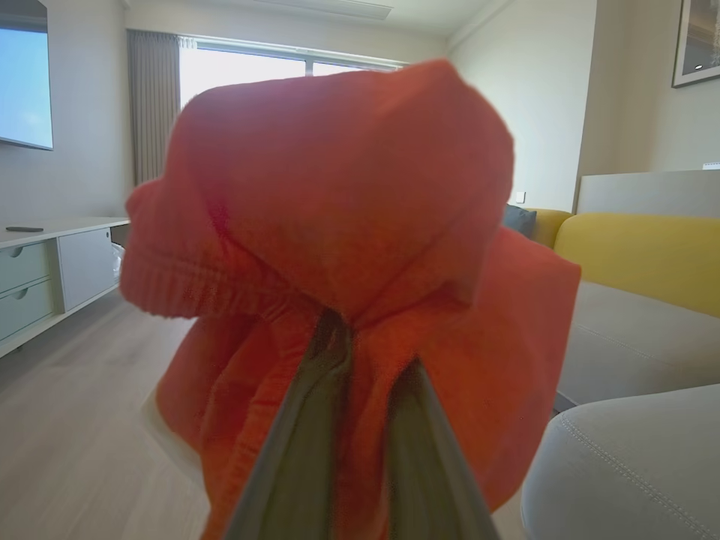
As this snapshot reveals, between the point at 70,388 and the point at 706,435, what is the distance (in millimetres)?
1671

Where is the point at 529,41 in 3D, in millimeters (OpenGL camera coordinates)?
(1202, 1623, -2493)

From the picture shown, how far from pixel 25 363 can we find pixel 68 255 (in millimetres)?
436

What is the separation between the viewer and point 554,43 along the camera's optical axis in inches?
88.93

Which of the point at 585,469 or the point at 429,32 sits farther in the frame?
the point at 429,32

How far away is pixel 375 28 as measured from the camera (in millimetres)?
3362

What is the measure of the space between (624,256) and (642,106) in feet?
3.84

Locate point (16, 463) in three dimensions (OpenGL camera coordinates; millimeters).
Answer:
(-857, -484, -906)

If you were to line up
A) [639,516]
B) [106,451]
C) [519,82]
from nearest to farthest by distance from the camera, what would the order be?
[639,516], [106,451], [519,82]

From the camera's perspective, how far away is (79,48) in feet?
7.20

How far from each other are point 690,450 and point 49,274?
189.3 cm

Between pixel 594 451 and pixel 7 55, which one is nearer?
pixel 594 451

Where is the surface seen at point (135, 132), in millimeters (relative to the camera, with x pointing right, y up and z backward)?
(-1859, 1140, -3028)

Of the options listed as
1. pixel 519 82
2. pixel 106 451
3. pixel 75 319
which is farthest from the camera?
pixel 519 82

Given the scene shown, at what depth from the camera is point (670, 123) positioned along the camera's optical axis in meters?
1.82

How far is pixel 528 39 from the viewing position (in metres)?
2.51

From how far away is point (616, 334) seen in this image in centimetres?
95.7

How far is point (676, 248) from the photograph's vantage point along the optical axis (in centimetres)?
122.7

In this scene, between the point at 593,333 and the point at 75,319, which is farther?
the point at 75,319

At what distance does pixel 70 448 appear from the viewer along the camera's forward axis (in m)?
0.97

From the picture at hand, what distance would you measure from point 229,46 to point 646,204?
11.255 ft

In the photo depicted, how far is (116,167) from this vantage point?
8.940 ft

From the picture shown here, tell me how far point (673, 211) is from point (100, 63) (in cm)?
347.8
